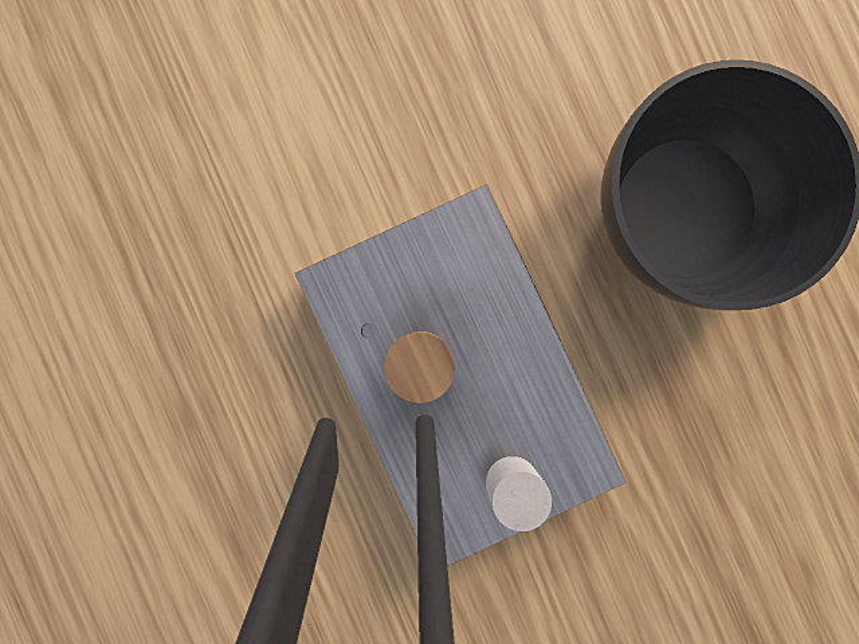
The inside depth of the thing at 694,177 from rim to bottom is 3.4 centimeters.
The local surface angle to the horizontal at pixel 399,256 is 0 deg.
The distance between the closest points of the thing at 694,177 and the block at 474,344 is 3.3 centimeters.
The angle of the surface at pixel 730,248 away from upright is 89 deg.
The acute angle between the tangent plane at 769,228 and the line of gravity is 37 deg.
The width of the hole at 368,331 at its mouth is 0.6 centimeters.
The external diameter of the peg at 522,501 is 2.1 centimeters.
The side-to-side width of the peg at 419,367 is 2.3 centimeters.
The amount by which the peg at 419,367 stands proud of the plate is 3.3 centimeters.
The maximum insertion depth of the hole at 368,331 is 0.4 centimeters.
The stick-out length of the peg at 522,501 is 2.0 centimeters.
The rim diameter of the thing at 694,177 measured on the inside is 8.4 centimeters.
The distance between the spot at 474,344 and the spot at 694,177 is 12.0 centimeters.
